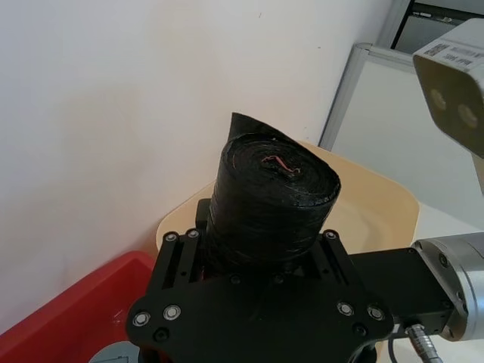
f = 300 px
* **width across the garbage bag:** 5cm
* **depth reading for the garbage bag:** 11cm
